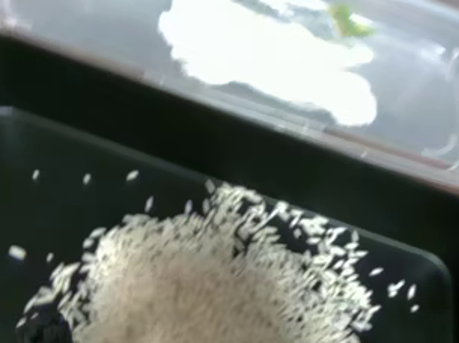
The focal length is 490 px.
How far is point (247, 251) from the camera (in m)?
0.229
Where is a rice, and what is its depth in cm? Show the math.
Pixel: (214, 318)
Edge pixels: (59, 308), (372, 308)
Apparent size = 372 - 59 = 313 px
Physical size ≈ 13.5 cm
Depth = focal length × physical size / apparent size = 490 × 13.5 / 313 = 21.1 cm
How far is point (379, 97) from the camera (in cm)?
27.8
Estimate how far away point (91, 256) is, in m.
0.207
